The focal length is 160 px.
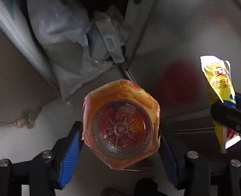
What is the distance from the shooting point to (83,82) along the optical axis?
706 millimetres

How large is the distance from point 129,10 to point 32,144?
32.12 inches

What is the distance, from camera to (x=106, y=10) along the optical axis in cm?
52.6

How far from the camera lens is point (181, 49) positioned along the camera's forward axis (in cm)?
35.3

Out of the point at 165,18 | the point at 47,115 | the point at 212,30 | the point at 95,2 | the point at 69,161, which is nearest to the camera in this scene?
the point at 69,161

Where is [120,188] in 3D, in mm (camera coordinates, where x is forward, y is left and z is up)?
(753, -3, -505)

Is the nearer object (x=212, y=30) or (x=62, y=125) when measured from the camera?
(x=212, y=30)

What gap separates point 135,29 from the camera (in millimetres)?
490

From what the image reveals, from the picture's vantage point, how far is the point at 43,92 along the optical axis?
1.980 ft

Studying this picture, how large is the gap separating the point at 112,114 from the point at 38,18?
1.426ft

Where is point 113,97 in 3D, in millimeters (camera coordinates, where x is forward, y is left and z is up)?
(95, 4, 0)

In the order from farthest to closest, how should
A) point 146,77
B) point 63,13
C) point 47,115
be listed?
point 47,115, point 146,77, point 63,13

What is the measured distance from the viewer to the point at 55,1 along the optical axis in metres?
0.34

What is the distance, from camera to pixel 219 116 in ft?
0.37

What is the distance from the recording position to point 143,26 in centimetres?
44.1

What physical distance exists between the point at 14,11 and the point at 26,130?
2.219ft

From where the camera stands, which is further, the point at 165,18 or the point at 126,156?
the point at 165,18

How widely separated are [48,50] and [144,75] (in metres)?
0.40

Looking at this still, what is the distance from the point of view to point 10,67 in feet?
1.08

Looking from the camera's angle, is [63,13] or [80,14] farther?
[80,14]

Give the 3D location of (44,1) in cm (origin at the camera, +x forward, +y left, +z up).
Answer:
(33.5, 21.8, 26.7)

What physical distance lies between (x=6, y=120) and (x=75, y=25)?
23.70 inches

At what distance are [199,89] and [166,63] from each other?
138mm
